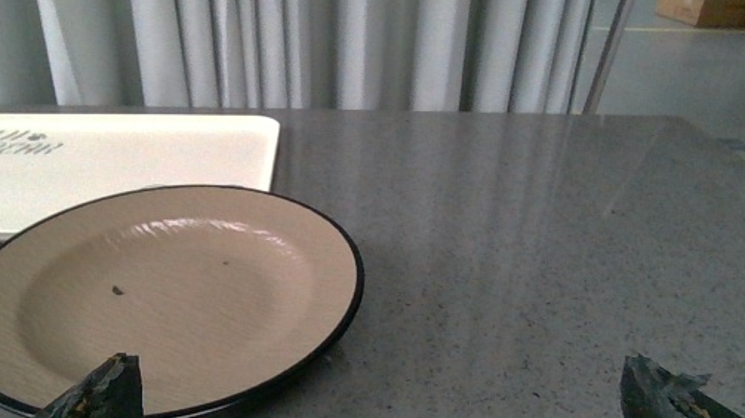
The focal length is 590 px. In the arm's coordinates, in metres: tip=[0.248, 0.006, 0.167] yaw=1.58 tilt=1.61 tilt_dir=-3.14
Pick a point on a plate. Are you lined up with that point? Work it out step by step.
Plate: at (222, 285)
Where the gripper would land if it went straight down: below the picture
Gap right in the picture ~ -0.073 m
Gap up in the picture ~ 0.237 m
Picture right, in the arm's axes = (cos(yaw), sin(yaw)) = (cos(1.58), sin(1.58)) = (-0.009, 1.000)
Picture up, in the arm's axes = (-sin(yaw), cos(yaw)) = (-1.000, -0.009)
Move = gap right * picture right + gap up * picture up = -0.073 * (-0.009, 1.000) + 0.237 * (-1.000, -0.009) = (-0.236, -0.075) m
Goal = tip + move = (0.248, 0.006) + (-0.236, -0.075) = (0.012, -0.069) m
Length of the move = sqrt((-0.236)**2 + (-0.075)**2) = 0.248 m
Lined up (within 0.02 m)? 0.248 >= 0.02, so no
